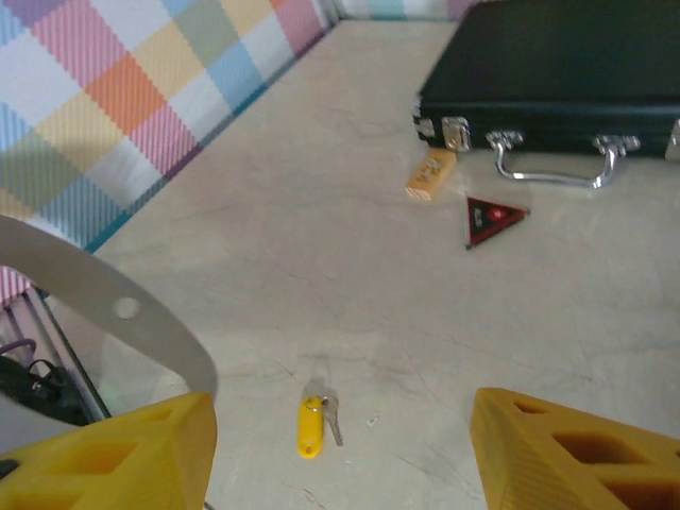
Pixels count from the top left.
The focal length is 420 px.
<question>Scanning the photo from top to bottom, do you reach the key at [310, 424] after the dark triangular tag at [494, 220]?</question>
<answer>yes</answer>
<question>If the photo were rotated 90 degrees clockwise, would the key at [310, 424] appear above or below the dark triangular tag at [494, 220]?</question>
<answer>above</answer>
<question>On a centred gripper, which side is a bumper pad against the dark triangular tag at [494, 220] least needed, right or left?</question>
<answer>left</answer>
